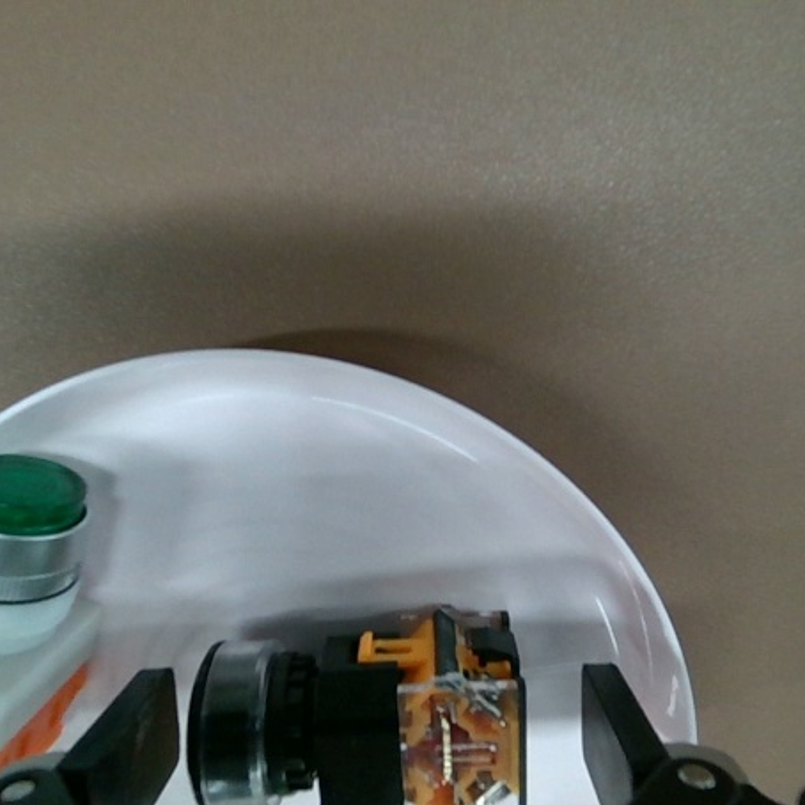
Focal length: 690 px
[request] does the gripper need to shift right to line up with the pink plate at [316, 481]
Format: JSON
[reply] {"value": false}
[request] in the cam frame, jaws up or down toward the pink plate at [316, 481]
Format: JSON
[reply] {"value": "up"}
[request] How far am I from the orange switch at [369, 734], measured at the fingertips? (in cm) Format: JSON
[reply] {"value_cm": 3.0}
